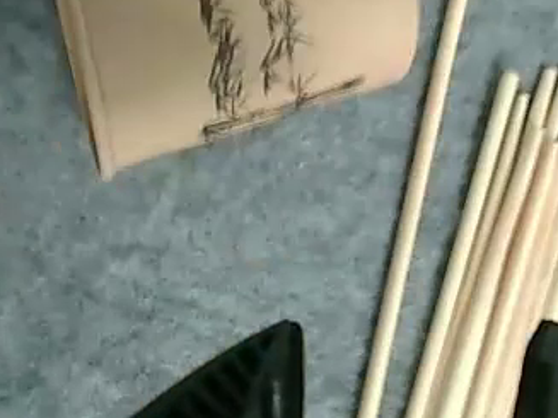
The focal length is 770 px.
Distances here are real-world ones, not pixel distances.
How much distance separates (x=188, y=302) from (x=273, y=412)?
12.5 cm

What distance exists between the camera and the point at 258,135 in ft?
0.793

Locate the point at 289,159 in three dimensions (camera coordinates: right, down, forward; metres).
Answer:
(0.003, -0.016, 0.243)

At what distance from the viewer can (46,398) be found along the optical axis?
23.3 cm

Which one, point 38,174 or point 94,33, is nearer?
point 94,33

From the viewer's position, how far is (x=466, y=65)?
251 mm

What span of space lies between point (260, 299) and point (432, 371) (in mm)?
60

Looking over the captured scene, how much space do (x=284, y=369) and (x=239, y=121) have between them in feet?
0.309

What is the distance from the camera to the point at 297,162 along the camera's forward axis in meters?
0.243

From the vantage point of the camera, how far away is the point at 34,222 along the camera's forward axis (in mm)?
234

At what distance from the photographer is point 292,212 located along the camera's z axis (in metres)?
0.242

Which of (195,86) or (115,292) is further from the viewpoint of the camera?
(115,292)

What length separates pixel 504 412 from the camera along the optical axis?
0.243 m

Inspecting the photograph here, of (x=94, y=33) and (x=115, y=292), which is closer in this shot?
(x=94, y=33)

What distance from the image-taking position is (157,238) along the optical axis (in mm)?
238

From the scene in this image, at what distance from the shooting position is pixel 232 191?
240mm

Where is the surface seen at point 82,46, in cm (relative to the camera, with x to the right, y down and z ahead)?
(-4.2, -3.5, 17.1)

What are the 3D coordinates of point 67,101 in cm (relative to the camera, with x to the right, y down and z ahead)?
(-6.2, -3.2, 23.5)

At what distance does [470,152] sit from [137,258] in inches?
4.39

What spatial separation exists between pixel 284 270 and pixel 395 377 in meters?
0.050
